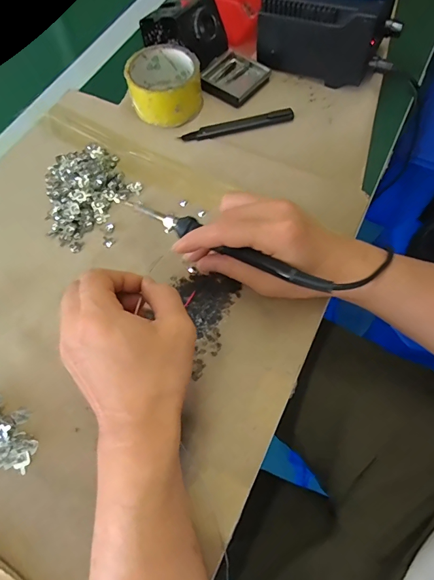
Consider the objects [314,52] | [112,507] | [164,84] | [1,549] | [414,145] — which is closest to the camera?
[112,507]

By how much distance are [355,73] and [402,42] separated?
0.352 meters

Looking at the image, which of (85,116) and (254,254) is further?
(85,116)

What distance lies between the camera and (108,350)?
0.752 feet

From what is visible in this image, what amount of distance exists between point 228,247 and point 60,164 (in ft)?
0.805

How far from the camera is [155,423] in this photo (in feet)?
0.763

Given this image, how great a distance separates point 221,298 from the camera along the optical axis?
0.355 m

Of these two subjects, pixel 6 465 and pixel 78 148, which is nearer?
pixel 6 465

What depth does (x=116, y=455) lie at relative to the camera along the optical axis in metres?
0.230

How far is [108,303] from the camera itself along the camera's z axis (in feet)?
0.791

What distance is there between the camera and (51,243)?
0.380 meters

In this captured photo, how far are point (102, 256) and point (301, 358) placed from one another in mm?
220

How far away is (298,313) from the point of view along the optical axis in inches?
13.63

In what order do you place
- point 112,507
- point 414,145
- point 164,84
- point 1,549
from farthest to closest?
point 414,145 > point 164,84 > point 1,549 > point 112,507

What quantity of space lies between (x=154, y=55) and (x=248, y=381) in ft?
1.307

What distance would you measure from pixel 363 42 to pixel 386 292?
0.295 m

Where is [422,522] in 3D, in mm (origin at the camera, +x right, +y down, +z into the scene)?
(203, 230, 364)

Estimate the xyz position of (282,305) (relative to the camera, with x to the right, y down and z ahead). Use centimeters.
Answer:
(6.3, 1.5, 35.0)

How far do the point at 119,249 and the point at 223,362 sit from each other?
158 mm

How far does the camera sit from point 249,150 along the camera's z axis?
426mm

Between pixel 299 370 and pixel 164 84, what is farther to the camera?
pixel 164 84

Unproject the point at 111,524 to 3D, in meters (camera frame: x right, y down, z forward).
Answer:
(-0.062, 0.139, 0.217)

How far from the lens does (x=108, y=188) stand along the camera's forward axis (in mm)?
403
